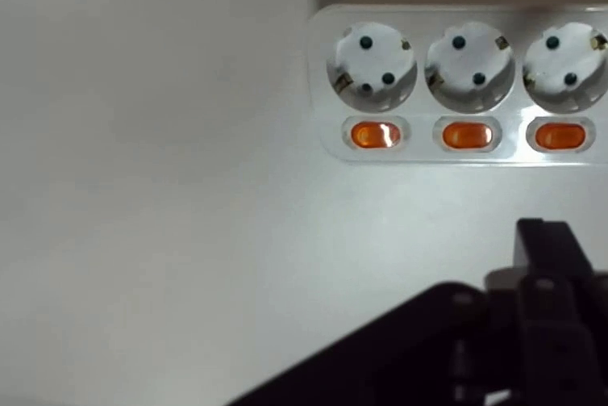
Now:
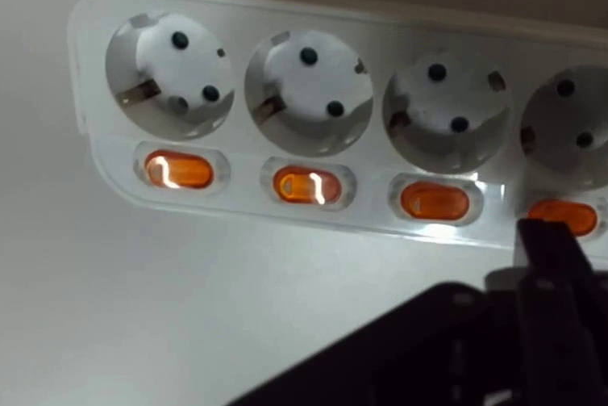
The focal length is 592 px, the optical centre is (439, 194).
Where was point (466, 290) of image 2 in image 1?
on the gripper
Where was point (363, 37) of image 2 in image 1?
[503, 23]
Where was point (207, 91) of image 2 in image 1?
[385, 77]
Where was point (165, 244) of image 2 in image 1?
[343, 200]
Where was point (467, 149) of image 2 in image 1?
[578, 95]
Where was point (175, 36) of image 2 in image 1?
[362, 40]
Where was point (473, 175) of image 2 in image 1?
[587, 113]
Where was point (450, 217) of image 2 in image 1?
[572, 146]
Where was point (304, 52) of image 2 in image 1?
[455, 40]
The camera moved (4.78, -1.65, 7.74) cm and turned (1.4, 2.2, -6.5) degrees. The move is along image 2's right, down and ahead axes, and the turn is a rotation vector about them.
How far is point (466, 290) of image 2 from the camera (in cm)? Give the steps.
Match in image 1: it moves with the camera, so can't triangulate
Depth by eye: about 12.2 cm
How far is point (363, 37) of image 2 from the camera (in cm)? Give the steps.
Match in image 1: (503, 23)
Lens distortion: small
With the camera's turn undone = (503, 23) rotated by (-1.4, -2.2, 6.5) degrees = (498, 46)
Shift in x = 498 - 363 = 135 px
Pixels from centre = 498 - 439 = 59 px
Depth = (focal length * move right - pixels from centre * move ahead) / shift = (592 * 4.78 - 59 * 7.74) / 135 = (2829.76 - 456.66) / 135 = 2373.1 / 135 = 17.6 cm
